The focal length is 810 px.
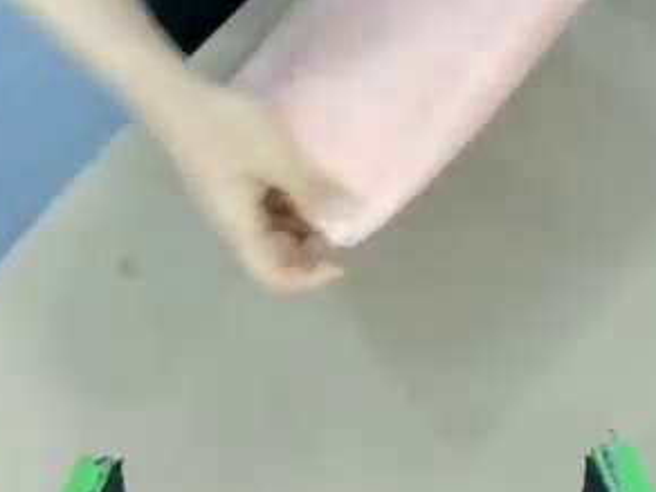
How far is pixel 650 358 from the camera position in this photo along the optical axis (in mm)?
640

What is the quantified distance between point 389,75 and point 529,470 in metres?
0.340

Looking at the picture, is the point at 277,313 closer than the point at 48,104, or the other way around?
the point at 277,313

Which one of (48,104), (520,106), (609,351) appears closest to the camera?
(609,351)

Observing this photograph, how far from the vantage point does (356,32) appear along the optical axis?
53.7cm

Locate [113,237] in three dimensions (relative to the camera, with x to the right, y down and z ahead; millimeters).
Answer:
(-194, -8, 721)

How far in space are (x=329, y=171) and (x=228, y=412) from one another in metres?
0.272

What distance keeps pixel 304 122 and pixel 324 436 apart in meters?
0.275

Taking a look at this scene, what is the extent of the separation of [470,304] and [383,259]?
0.083 meters

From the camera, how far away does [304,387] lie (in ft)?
2.200

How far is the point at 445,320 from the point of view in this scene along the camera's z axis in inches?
26.30

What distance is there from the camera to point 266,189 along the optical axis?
0.494 metres

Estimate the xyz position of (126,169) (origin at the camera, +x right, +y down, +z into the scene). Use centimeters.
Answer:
(-18.5, -7.0, 73.4)

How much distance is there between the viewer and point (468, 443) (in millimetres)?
644

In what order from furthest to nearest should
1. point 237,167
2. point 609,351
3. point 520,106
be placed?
point 520,106 → point 609,351 → point 237,167

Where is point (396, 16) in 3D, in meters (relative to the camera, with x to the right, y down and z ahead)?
(0.045, -0.153, 0.527)

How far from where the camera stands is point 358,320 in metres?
0.677

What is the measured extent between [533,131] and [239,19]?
0.295m

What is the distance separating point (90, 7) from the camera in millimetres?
473

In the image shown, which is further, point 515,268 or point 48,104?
point 48,104

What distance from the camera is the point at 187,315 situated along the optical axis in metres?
0.696

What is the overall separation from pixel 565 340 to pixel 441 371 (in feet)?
0.348
